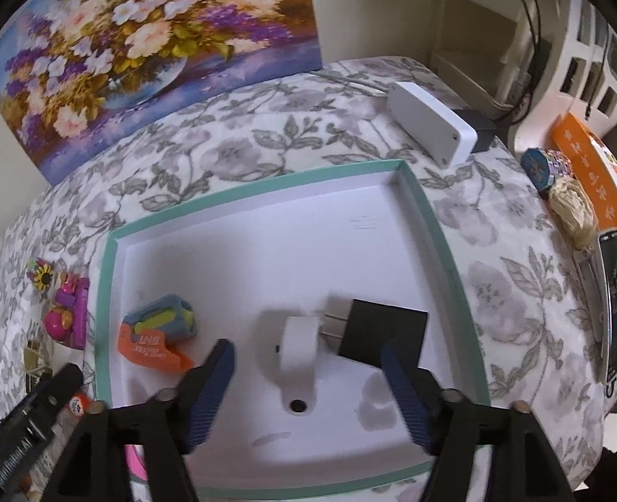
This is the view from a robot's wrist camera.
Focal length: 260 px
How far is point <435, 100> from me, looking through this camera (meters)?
approx. 0.220 m
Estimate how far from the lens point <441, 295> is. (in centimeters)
approx. 17.4 cm
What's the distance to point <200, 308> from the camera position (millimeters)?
approx. 191 mm
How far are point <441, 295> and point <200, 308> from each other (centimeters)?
approx. 18.5 cm
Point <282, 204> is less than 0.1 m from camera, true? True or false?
false
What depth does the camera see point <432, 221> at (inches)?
approx. 7.1 in
